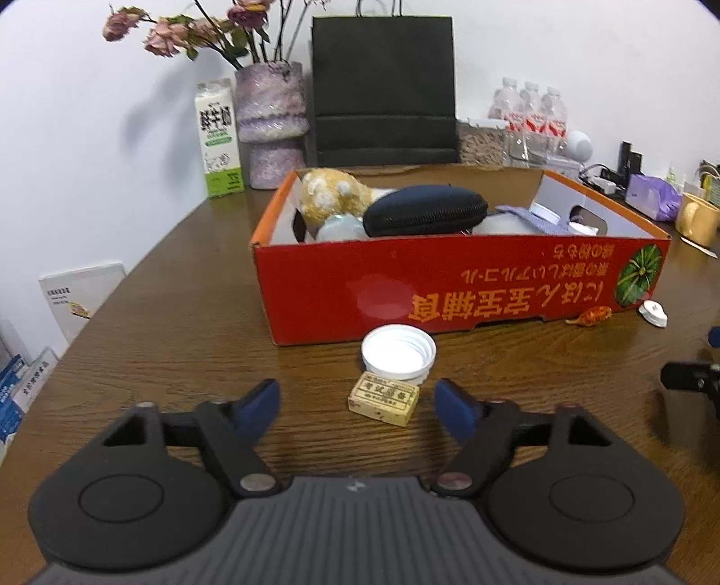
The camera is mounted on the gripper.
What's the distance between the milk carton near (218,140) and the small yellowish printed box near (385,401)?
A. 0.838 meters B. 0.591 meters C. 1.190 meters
B
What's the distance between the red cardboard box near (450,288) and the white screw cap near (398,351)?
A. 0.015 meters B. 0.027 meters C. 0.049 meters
C
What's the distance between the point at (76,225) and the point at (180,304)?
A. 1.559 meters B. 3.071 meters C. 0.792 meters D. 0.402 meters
C
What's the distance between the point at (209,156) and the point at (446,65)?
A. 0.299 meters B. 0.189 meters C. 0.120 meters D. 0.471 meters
D
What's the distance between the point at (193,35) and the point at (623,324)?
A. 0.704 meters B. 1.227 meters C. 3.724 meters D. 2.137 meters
A
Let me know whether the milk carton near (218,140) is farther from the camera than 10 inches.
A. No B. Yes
B
